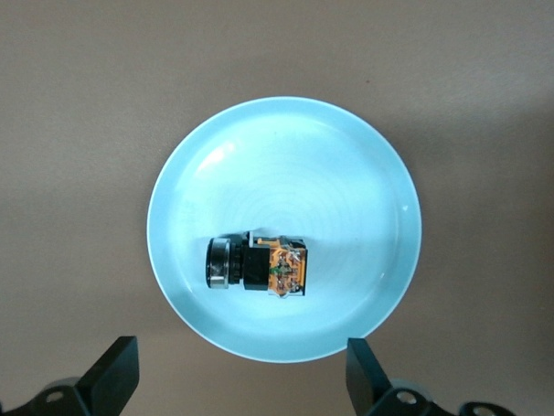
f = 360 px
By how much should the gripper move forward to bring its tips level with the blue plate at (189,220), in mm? That'd be 97 millimeters.
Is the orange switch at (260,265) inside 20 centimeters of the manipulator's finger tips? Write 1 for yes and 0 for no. 1
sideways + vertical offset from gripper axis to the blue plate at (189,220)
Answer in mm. Shift 44 millimeters to the left and 56 millimeters up.
